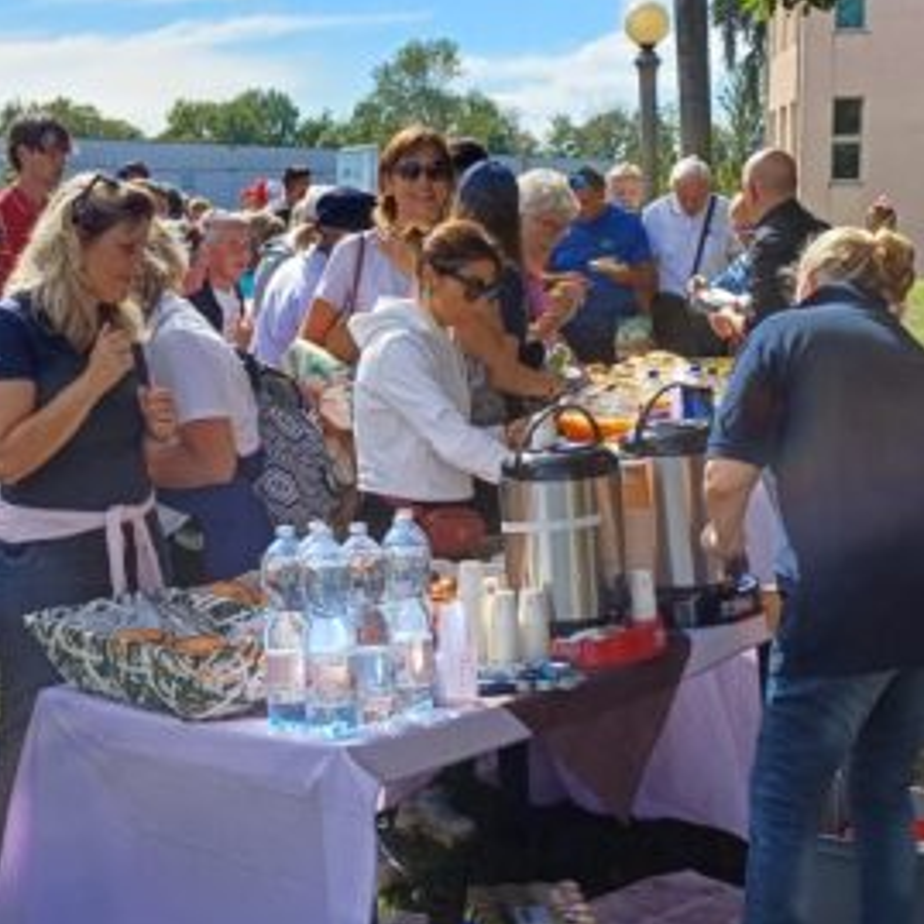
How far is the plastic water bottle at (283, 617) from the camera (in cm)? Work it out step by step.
Edges: (276, 529), (287, 731)
Actual size ≈ 35.9 cm
Size in pixels = sqrt((287 - 276)^2 + (731 - 529)^2) = 202 px
Focal length ≈ 1640 px
Distance from the camera = focal length * actual size / size in pixels = 1640 * 35.9 / 202 = 291.5 cm
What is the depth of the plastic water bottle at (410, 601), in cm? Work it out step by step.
Edges: (404, 509), (412, 719)
Actual size ≈ 38.5 cm
Size in pixels = sqrt((412 - 404)^2 + (719 - 509)^2) = 210 px
Distance from the camera = focal length * actual size / size in pixels = 1640 * 38.5 / 210 = 300.7 cm
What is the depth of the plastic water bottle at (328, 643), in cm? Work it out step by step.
Edges: (322, 523), (335, 736)
Actual size ≈ 37.6 cm
Size in pixels = sqrt((335 - 322)^2 + (736 - 523)^2) = 213 px
Distance from the camera = focal length * actual size / size in pixels = 1640 * 37.6 / 213 = 289.5 cm
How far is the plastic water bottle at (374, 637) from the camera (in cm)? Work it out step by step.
Edges: (358, 521), (377, 727)
Actual size ≈ 37.3 cm
Size in pixels = sqrt((377 - 358)^2 + (727 - 521)^2) = 207 px
Distance from the camera = focal length * actual size / size in pixels = 1640 * 37.3 / 207 = 295.5 cm
